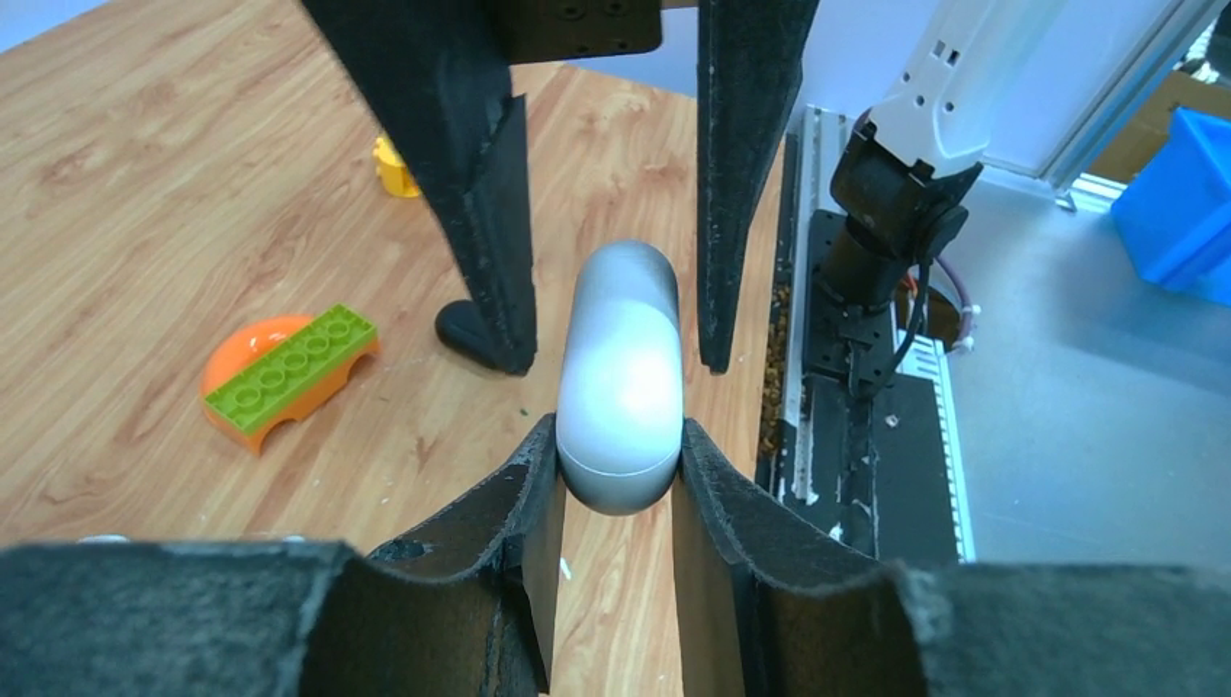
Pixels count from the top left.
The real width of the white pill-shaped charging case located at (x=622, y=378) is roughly 0.024 meters.
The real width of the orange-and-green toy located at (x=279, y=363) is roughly 0.099 meters.
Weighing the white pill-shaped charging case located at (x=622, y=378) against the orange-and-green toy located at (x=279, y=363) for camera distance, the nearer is the white pill-shaped charging case.
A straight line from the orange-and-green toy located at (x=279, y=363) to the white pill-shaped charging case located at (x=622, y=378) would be 0.320 meters long.
